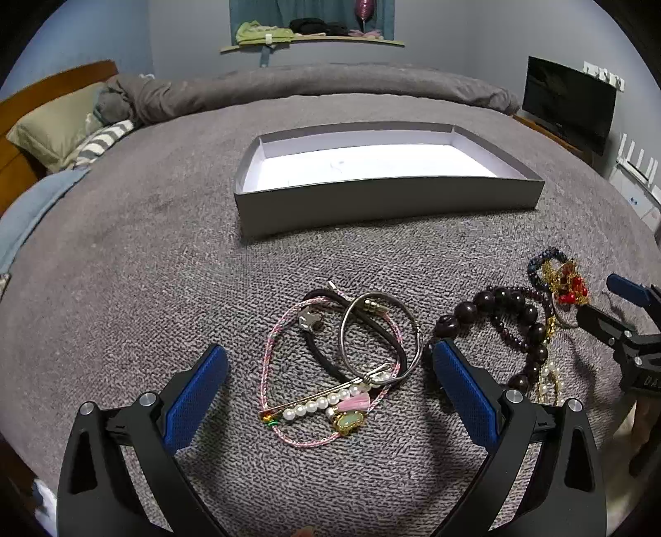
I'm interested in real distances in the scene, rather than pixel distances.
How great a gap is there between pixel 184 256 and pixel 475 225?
226 mm

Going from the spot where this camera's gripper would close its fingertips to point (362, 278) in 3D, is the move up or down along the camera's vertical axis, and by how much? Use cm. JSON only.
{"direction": "up", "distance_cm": 3.2}

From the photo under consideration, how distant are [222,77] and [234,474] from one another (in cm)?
106.0

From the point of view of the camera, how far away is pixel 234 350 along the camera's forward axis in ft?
0.40

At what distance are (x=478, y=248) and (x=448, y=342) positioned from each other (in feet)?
0.31

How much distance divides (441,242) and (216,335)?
0.508 ft

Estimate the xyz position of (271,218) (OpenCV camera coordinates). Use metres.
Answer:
(-0.041, -0.038, 0.171)

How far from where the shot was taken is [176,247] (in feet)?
0.57

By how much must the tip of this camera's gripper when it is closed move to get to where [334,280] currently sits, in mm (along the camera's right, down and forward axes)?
(2, -30, 15)

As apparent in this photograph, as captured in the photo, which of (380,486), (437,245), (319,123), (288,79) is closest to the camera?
(380,486)

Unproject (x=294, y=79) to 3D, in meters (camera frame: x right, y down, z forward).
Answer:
(-0.120, -0.637, 0.658)

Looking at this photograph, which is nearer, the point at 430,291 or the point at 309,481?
the point at 309,481

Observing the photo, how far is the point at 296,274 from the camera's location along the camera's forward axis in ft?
0.49

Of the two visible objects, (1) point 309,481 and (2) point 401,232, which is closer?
(1) point 309,481

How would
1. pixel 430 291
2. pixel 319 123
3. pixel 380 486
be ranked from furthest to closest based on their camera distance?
pixel 319 123, pixel 430 291, pixel 380 486

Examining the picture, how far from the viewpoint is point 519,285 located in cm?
14.7

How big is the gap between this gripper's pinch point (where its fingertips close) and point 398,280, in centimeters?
5.3

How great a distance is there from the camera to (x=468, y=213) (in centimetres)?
19.1

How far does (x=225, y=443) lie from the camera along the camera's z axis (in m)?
0.10

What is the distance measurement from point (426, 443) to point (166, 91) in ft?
3.84

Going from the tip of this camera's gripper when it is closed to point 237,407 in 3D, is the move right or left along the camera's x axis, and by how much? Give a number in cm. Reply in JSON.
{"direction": "left", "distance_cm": 4.7}

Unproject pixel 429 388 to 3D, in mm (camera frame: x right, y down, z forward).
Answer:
(52, 60, 117)

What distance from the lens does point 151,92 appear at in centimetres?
61.4

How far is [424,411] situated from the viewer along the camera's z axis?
0.11 metres

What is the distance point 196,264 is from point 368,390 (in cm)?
13.8

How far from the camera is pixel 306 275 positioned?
5.87 inches
